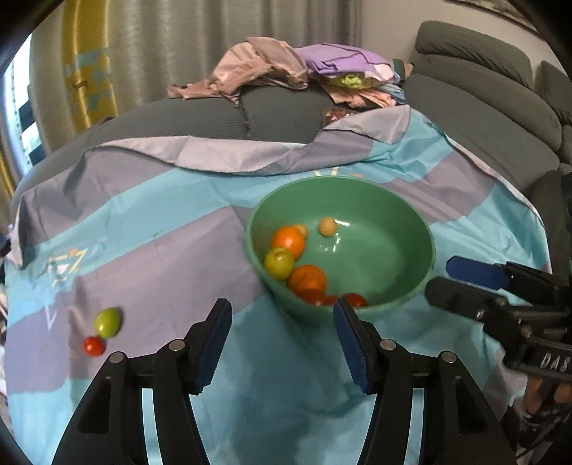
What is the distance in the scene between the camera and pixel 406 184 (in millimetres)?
445

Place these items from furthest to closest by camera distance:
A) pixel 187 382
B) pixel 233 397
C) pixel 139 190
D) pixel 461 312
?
pixel 139 190
pixel 233 397
pixel 461 312
pixel 187 382

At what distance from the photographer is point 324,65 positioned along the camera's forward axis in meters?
0.42

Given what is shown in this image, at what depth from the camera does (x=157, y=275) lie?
0.854 ft

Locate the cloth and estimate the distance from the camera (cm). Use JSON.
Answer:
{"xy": [179, 250], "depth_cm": 27.9}

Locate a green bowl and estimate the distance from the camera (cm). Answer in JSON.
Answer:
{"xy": [400, 283], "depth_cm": 23.5}

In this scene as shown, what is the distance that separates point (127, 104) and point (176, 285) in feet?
2.89

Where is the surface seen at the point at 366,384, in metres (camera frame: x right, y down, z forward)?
(0.028, 0.048, 0.062)

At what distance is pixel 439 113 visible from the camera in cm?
47.8

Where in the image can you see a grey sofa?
[483, 118]

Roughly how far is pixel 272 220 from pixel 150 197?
312 millimetres

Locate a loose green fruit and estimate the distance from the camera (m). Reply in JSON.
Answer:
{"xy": [107, 322], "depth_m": 0.192}

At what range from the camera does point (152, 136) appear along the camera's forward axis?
38.8cm

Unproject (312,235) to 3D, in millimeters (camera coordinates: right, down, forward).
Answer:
(38, -13, 309)

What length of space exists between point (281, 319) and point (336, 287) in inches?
3.44

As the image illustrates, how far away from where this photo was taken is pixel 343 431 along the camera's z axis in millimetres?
124

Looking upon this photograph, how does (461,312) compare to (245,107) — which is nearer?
(461,312)

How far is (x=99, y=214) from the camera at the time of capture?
1.225 ft

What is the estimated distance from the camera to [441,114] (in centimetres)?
47.3

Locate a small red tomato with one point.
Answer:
(94, 346)

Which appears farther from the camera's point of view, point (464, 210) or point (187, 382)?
point (464, 210)

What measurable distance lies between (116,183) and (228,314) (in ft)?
1.60
